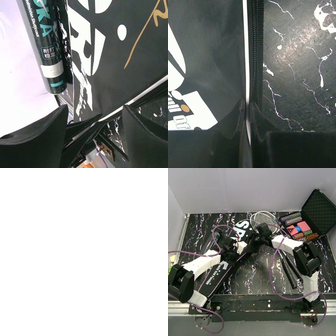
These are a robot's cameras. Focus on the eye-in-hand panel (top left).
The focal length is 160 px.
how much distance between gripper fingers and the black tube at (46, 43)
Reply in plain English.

From the end effector fingertips to the black tube at (46, 43) it is 9.6 inches.

